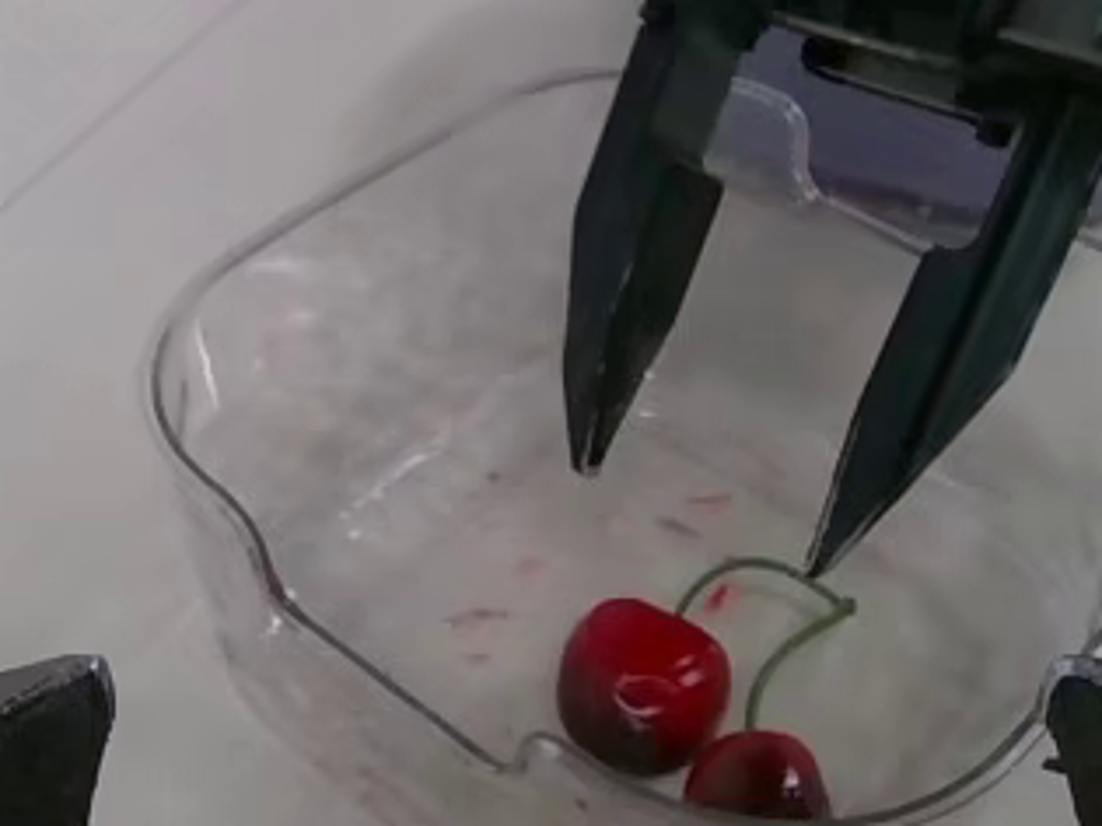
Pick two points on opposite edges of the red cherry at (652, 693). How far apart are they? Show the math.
Real span ≈ 3.0 cm
Edges: (564, 658), (717, 720)
Span in the image = sqrt((717 - 564)^2 + (720 - 658)^2) = 165 px
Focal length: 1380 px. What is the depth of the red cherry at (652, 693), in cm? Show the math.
Depth = focal length * real span / span in the image = 1380 * 3.0 / 165 = 25.1 cm
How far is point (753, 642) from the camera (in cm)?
27.1
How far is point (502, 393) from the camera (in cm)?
31.7
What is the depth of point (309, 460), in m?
0.297
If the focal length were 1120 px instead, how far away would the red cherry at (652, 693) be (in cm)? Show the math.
Depth = focal length * real span / span in the image = 1120 * 3.0 / 165 = 20.4 cm
